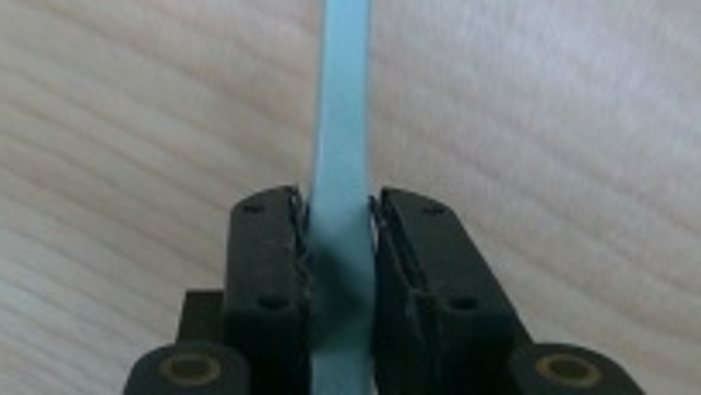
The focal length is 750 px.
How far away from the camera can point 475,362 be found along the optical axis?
7.8cm

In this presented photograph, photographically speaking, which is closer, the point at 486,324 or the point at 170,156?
the point at 486,324

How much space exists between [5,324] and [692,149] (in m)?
0.13

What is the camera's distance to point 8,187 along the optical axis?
13.5 cm

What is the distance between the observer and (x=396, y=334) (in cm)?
9.0

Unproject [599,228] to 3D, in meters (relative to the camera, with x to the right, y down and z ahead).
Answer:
(0.045, 0.006, 0.140)

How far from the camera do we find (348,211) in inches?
3.91

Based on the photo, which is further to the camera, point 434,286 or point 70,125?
point 70,125

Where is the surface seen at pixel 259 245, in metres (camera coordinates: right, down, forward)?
(-0.011, 0.006, 0.090)

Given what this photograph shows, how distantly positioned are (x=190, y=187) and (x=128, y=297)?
25 millimetres

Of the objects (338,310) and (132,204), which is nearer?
(338,310)

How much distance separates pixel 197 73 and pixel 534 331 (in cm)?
7.8

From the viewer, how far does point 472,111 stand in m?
0.14

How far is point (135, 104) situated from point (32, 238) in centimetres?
3.3

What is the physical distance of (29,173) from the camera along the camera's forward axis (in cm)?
13.4

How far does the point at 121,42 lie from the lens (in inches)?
5.17

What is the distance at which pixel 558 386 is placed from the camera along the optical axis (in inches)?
2.85

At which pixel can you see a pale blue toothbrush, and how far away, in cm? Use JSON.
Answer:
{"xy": [345, 118], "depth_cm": 9.9}
